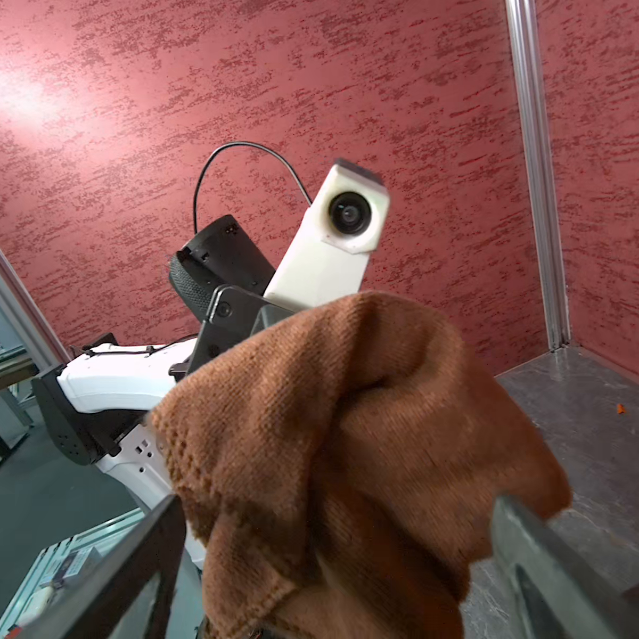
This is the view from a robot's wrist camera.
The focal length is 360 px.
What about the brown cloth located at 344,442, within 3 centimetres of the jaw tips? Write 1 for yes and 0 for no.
1
